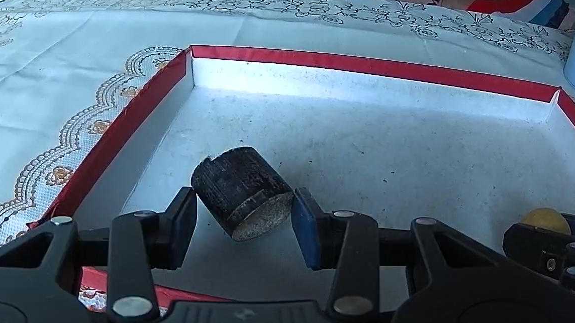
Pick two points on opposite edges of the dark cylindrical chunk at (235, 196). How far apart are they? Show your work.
Real size ~ 3.0 cm
Edges: (213, 215), (271, 167)
Size in the image = sqrt((271 - 213)**2 + (215 - 167)**2) = 75 px
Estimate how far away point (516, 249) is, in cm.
12.5
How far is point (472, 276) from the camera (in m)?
0.062
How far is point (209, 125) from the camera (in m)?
0.251
